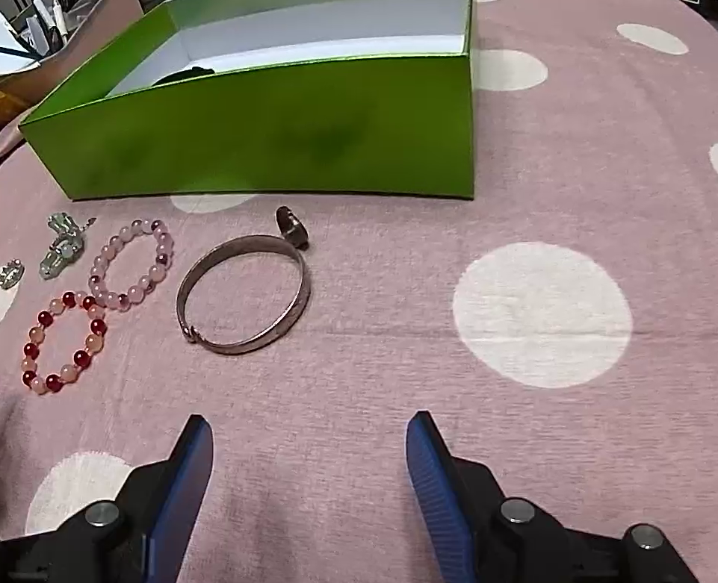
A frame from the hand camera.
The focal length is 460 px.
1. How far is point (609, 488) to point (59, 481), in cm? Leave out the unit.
21.0
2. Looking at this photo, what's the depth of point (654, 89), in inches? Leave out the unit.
9.9
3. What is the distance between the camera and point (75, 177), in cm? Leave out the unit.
25.6
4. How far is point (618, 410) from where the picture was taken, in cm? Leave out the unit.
13.8
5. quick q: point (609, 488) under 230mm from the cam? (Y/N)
Y
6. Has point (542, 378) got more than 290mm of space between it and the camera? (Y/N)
N
